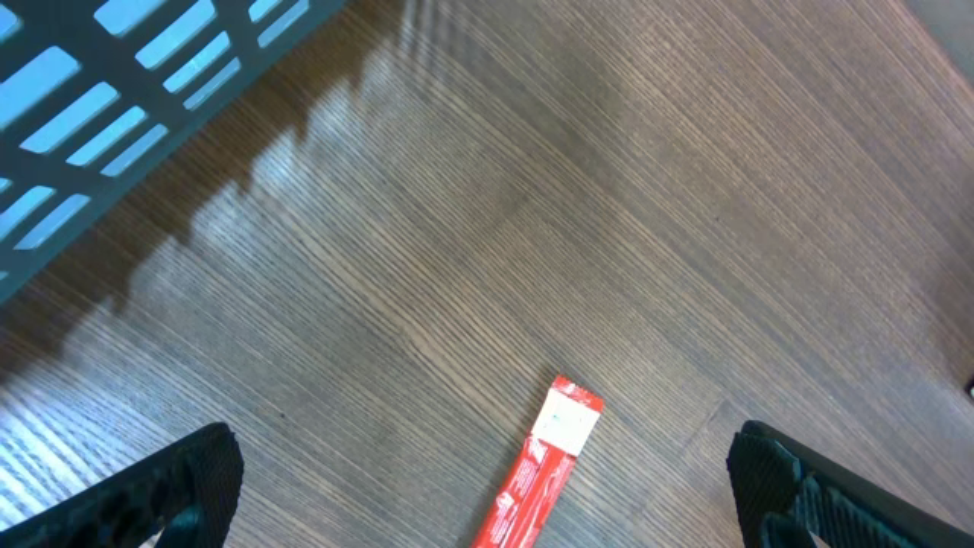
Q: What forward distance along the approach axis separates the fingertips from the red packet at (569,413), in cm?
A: 13.0 centimeters
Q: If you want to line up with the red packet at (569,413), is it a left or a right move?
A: right
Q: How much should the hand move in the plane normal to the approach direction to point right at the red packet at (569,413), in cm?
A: right 4.4 centimeters, down 10.6 centimeters
